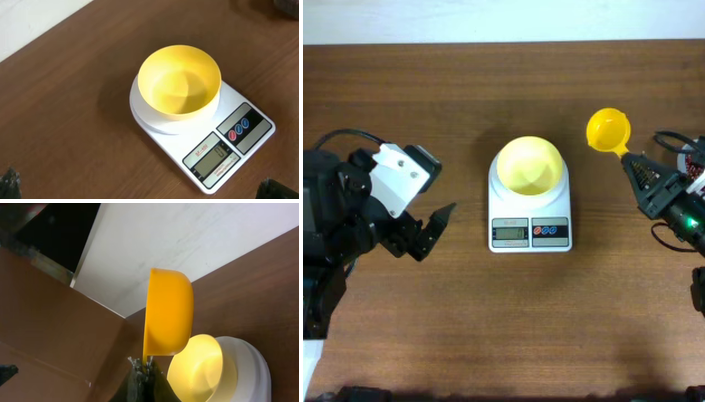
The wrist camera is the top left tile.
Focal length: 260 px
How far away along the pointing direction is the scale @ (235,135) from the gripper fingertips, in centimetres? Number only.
25
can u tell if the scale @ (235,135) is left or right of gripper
right
